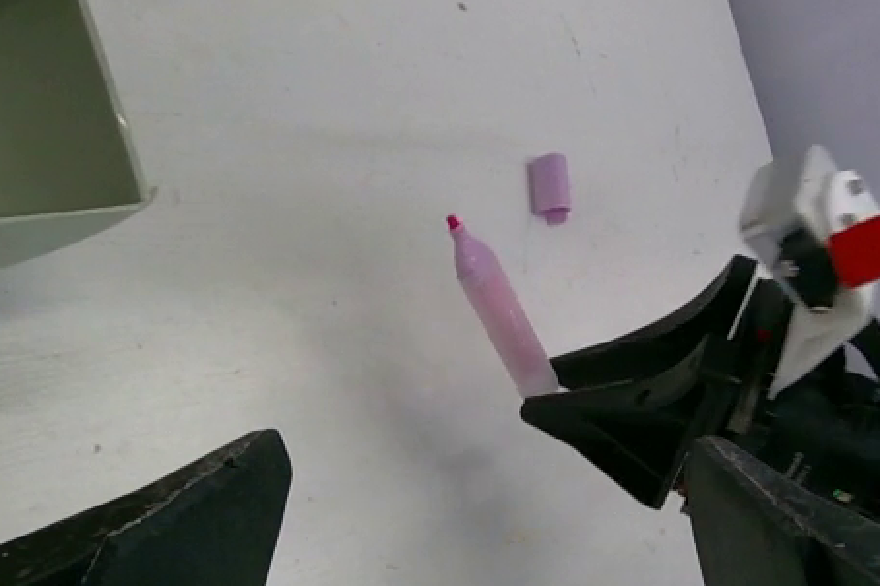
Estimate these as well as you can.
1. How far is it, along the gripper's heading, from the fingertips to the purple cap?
334 mm.
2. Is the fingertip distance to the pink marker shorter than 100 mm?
No.
